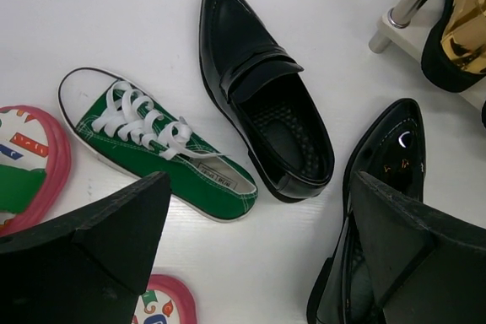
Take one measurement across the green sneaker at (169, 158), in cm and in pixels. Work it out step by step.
Physical size ≈ 25.3 cm
Endpoints: (62, 82), (246, 213)
Size in the image = √((246 - 62)² + (213 - 82)²) = 226 px
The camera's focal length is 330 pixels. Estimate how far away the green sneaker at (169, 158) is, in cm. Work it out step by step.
Depth = focal length · physical size / size in the image = 330 · 25.3 / 226 = 36.9 cm
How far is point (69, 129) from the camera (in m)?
0.390
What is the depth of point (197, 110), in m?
0.417
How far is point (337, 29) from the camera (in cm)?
47.5
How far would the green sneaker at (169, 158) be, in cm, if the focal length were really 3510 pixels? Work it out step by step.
Depth = focal length · physical size / size in the image = 3510 · 25.3 / 226 = 392.9 cm
